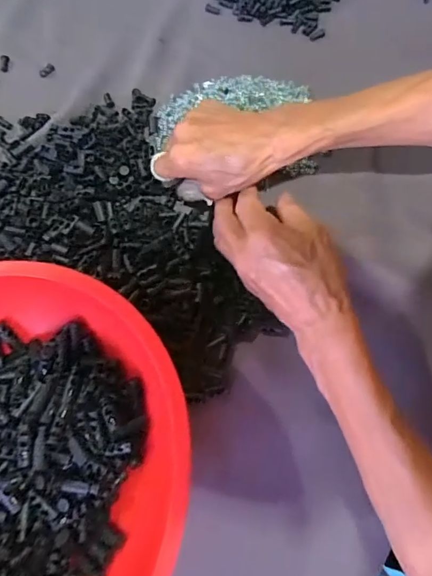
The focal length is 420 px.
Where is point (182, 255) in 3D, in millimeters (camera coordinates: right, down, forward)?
(-27, -31, 362)

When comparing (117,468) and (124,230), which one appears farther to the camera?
(124,230)

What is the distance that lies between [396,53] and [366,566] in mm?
486

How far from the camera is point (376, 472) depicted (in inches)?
10.64

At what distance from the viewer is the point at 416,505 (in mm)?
249

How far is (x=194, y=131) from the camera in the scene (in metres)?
0.314

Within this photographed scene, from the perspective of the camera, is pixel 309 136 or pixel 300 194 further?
pixel 300 194

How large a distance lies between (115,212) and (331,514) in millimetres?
288

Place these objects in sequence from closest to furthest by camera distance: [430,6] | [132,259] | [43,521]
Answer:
1. [43,521]
2. [132,259]
3. [430,6]

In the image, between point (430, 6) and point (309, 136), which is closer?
point (309, 136)

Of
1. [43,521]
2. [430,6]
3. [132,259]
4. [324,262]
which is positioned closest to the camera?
[324,262]

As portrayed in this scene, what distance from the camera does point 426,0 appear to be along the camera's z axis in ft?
1.380

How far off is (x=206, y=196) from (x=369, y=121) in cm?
14.5

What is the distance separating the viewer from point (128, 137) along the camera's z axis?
1.294 ft

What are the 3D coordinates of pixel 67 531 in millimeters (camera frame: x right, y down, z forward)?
(-91, 148, 323)

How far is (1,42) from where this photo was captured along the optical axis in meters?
0.447

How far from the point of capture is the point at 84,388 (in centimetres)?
32.8

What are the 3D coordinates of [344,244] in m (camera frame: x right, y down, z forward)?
(0.118, -0.042, 0.372)

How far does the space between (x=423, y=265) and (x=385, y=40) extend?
11.00 inches

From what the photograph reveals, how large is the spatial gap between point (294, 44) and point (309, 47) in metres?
0.017

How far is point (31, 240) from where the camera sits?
0.380m

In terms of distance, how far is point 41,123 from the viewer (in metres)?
0.415

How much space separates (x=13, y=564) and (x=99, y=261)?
0.199m
